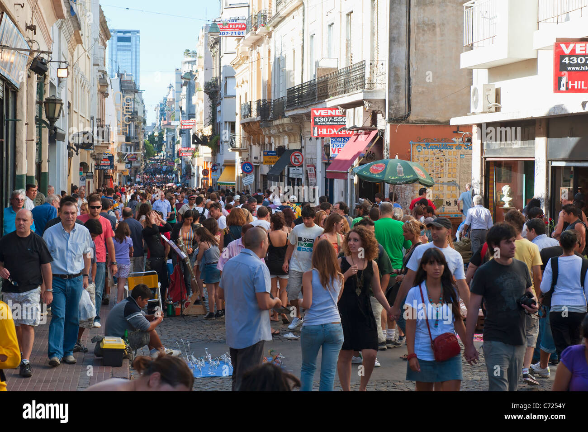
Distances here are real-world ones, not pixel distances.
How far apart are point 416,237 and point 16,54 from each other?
8.52 m

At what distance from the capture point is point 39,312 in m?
7.89

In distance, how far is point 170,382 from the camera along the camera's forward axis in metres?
3.35

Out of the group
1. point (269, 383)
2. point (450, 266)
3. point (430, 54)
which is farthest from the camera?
point (430, 54)

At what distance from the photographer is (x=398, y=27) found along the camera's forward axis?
2172 centimetres

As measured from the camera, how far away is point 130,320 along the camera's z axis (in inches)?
324

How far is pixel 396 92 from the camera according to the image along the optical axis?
859 inches

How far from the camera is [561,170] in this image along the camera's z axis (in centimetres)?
1474

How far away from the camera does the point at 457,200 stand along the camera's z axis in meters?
21.1

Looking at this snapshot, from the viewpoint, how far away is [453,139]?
22328 mm

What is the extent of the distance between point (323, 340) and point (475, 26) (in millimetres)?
13004

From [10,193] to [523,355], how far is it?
41.0 feet

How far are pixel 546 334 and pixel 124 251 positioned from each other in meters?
7.19

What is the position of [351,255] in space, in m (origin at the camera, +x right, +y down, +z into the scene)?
(0.55, 0.38, 6.86)

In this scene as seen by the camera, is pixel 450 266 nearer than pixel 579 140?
Yes

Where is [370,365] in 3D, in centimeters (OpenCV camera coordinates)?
(73, 142, 677)

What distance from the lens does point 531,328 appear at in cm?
700

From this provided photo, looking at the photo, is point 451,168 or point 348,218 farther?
point 451,168

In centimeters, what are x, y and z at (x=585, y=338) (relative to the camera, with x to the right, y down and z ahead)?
(176, 74, 431)

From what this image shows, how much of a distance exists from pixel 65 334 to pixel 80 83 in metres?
31.6
